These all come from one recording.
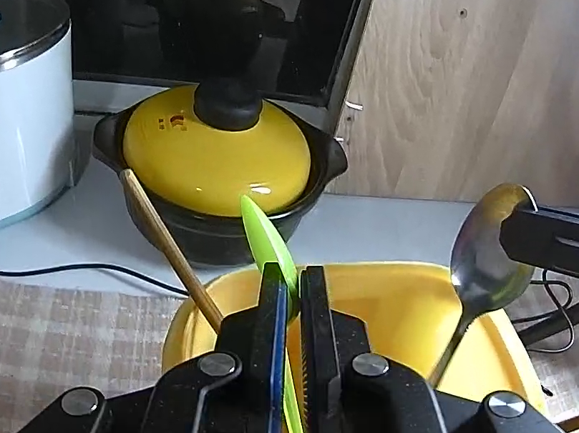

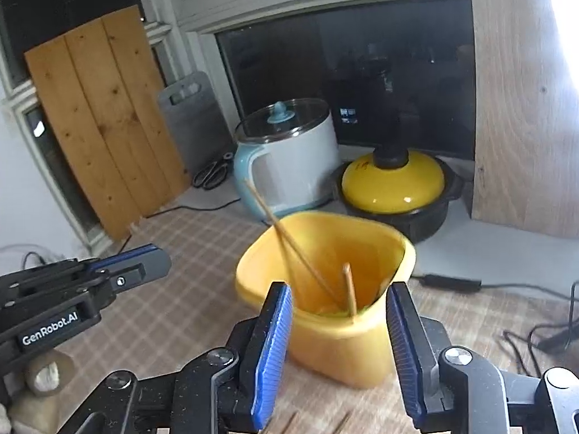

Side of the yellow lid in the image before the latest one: left.
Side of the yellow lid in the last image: right.
